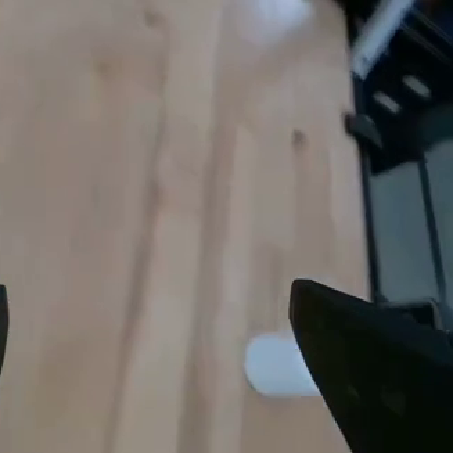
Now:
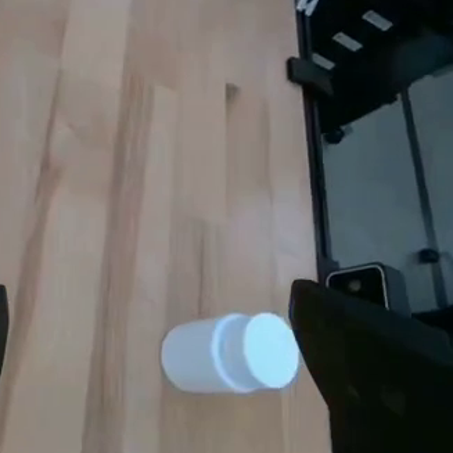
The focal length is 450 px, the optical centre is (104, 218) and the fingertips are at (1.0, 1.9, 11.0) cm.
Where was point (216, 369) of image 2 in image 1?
[293, 375]
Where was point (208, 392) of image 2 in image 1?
[285, 396]
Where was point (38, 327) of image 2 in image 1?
[145, 331]
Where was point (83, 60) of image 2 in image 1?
[181, 102]
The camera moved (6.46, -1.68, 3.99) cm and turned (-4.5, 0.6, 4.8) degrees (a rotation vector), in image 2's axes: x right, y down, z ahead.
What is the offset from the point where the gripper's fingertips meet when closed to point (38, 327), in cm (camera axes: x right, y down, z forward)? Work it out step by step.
In image 1: (145, 331)
Lens distortion: small
With the camera's turn undone = (145, 331) rotated by (4.5, -0.6, -4.8) degrees = (147, 290)
Shift in x = 147 − 38 = 109 px
Pixels from centre = 147 − 104 = 43 px
Depth = (focal length × move right − pixels from centre × move ahead) / shift = (450 × 6.46 − 43 × 3.99) / 109 = (2907 − 171.57) / 109 = 2735.43 / 109 = 25.1 cm
Right of the camera = (x − centre x) × depth / focal length = (38 − 104) × 25.1 / 450 = -3.7 cm
Down from the camera = (y − centre y) × depth / focal length = (327 − 218) × 25.1 / 450 = 6.1 cm
Offset = (right, down, depth) − fingertips = (-3.7, 6.1, 25.1) − (1.0, 1.9, 11.0) = (-4.7, 4.2, 14.1) cm
Between the fingers? no
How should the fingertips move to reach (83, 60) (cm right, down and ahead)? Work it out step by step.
In image 1: (181, 102)
Lens distortion: small
With the camera's turn undone = (181, 102) rotated by (4.5, -0.6, -4.8) degrees = (166, 58)
Shift in x = 166 − 83 = 83 px
Pixels from centre = 166 − 104 = 62 px
Depth = (focal length × move right − pixels from centre × move ahead) / shift = (450 × 6.46 − 62 × 3.99) / 83 = (2907 − 247.38) / 83 = 2659.62 / 83 = 32.0 cm
Right of the camera = (x − centre x) × depth / focal length = (83 − 104) × 32.0 / 450 = -1.5 cm
Down from the camera = (y − centre y) × depth / focal length = (60 − 218) × 32.0 / 450 = -11.2 cm
Offset = (right, down, depth) − fingertips = (-1.5, -11.2, 32.0) − (1.0, 1.9, 11.0) = (-2.5, -13.1, 21.0) cm
Between the fingers? no
